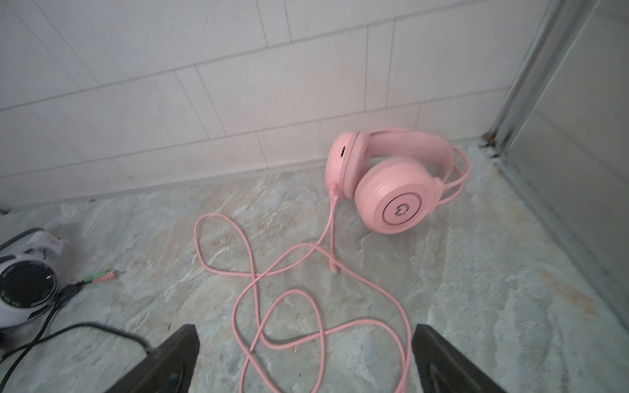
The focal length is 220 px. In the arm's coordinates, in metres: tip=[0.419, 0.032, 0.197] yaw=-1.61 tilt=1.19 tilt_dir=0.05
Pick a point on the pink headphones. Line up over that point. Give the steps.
Pink headphones: pixel (396, 193)
Going straight down, the gripper lands at: (337, 384)
Offset right in the image ~ 0.097 m
Offset up in the image ~ 0.166 m
Image right, in the arm's axes = (cos(yaw), sin(yaw)) = (cos(-1.61), sin(-1.61)) = (-0.039, -0.999)
Image up, in the arm's axes = (-sin(yaw), cos(yaw)) = (0.999, -0.039)
Move = offset right * image right + offset up * image up = 0.097 * (-0.039, -0.999) + 0.166 * (0.999, -0.039) = (0.162, -0.103) m
New position = tip + move = (0.419, 0.032) + (0.162, -0.103) = (0.581, -0.071) m
Length of the move = sqrt(0.162**2 + (-0.103)**2) = 0.192 m
Lined up already (within 0.02 m)? 0.192 >= 0.02, so no
